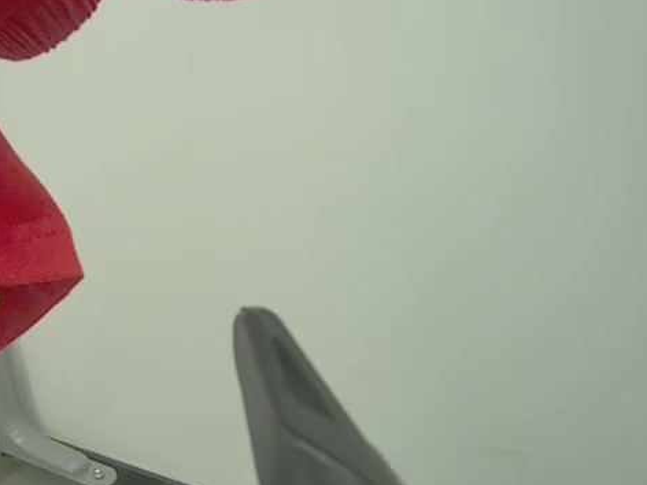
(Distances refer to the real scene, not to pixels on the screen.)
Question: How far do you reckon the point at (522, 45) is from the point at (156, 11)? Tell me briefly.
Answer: About 13in apart.

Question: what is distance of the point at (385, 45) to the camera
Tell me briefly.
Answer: The depth is 23in.

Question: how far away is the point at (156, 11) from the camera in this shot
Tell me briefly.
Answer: Maybe 26in.

